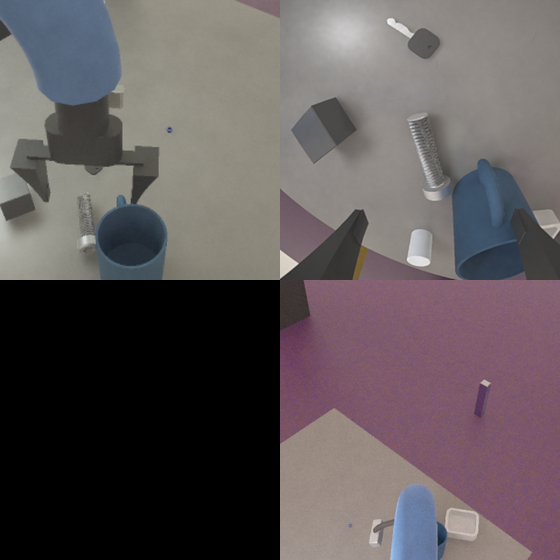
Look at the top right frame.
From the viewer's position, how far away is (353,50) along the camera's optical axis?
15.1 centimetres

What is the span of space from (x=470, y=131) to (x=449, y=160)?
4.0 centimetres

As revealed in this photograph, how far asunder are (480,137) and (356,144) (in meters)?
0.14

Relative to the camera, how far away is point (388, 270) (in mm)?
1778

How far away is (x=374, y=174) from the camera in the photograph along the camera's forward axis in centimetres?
20.5

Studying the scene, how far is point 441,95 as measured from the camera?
159 millimetres

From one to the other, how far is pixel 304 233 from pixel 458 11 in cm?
266.5

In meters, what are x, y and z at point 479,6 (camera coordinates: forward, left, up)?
(0.120, -0.051, 0.124)

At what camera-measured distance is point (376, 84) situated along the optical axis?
0.16 m

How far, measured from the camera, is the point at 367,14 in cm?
13.5

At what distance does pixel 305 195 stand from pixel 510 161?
0.32m

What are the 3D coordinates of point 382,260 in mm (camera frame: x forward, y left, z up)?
(1654, 470, -1382)

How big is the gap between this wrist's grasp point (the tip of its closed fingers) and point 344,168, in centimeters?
15.1

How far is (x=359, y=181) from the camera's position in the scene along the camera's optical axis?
21.3 cm

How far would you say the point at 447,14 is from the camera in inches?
5.04

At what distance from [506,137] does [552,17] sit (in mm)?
144

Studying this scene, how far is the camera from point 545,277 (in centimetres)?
4.9

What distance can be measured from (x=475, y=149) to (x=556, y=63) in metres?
0.13

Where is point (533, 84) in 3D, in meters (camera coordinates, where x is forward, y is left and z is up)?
(0.141, -0.113, 0.056)
